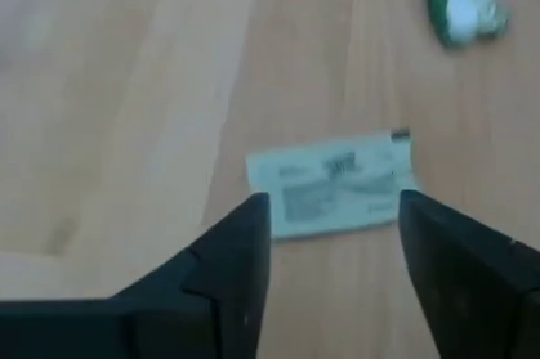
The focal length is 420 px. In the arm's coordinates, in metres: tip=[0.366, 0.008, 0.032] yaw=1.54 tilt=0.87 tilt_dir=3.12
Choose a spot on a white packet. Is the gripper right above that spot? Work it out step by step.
White packet: at (331, 184)
Going straight down, the gripper lands at: (325, 243)
Gap right in the picture ≈ 0.003 m
Gap up in the picture ≈ 0.022 m
Picture right, in the arm's axes = (cos(yaw), sin(yaw)) = (cos(1.54), sin(1.54)) = (0.031, 1.000)
Picture up, in the arm's axes = (-sin(yaw), cos(yaw)) = (-1.000, 0.031)
Move = gap right × picture right + gap up × picture up = 0.003 × (0.031, 1.000) + 0.022 × (-1.000, 0.031) = (-0.022, 0.004) m
Target = tip + move = (0.366, 0.008) + (-0.022, 0.004) = (0.344, 0.012) m
Length of the move = √((-0.022)² + 0.004²) = 0.022 m
Lined up (within 0.02 m)? 0.022 ≥ 0.02, so no
